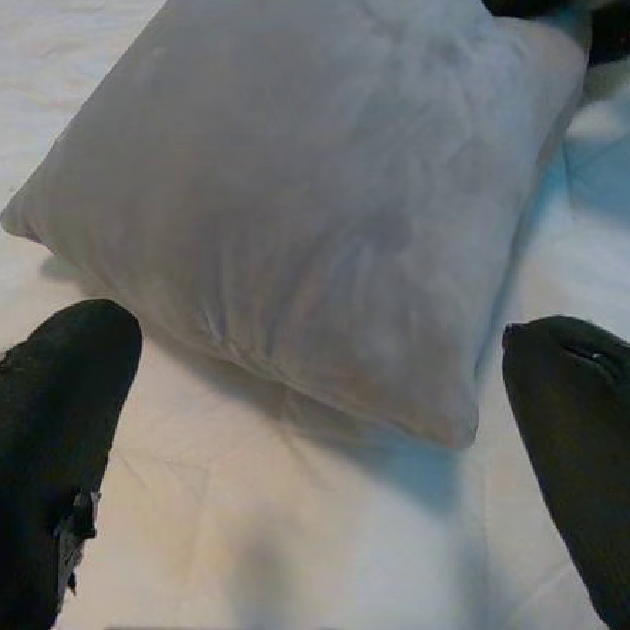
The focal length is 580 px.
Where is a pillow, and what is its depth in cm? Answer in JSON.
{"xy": [295, 181], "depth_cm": 18.8}
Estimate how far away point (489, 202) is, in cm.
19.4
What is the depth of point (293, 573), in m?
0.234
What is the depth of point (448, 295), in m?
0.183
